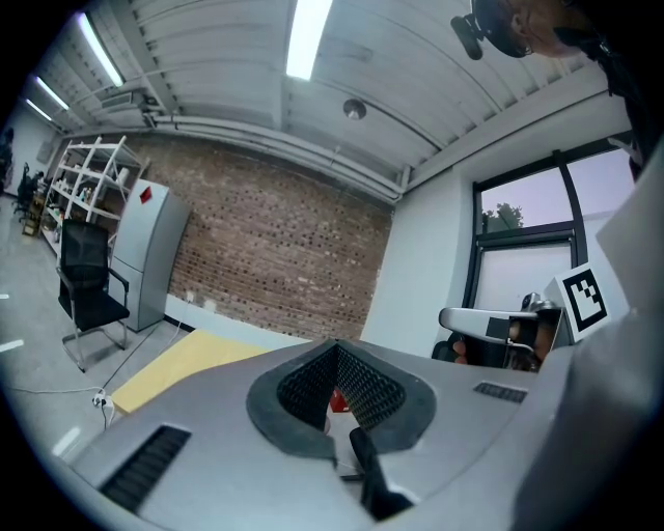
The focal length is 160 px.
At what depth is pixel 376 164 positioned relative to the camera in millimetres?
1899

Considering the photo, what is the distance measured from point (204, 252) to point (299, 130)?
6.202 feet

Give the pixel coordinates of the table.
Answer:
(177, 364)

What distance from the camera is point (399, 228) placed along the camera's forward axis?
1.97m

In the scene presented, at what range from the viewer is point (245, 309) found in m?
1.64

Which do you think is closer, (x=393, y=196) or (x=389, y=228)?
(x=393, y=196)

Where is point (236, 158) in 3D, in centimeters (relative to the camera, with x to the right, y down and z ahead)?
(-124.6, -134.3, 160.0)

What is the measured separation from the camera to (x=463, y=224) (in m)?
1.12

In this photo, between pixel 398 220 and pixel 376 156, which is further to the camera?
pixel 398 220

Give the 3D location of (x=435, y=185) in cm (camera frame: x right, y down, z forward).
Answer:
(115.6, -88.2, 149.1)

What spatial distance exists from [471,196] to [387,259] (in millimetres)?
1237

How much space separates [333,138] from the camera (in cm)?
164.8

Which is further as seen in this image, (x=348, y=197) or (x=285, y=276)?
(x=348, y=197)

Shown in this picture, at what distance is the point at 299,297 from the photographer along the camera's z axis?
1817mm

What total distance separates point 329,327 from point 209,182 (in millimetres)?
2385

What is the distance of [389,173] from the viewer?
6.378 ft

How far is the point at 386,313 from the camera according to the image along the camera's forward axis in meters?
1.70

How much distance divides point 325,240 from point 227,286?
1.28 metres
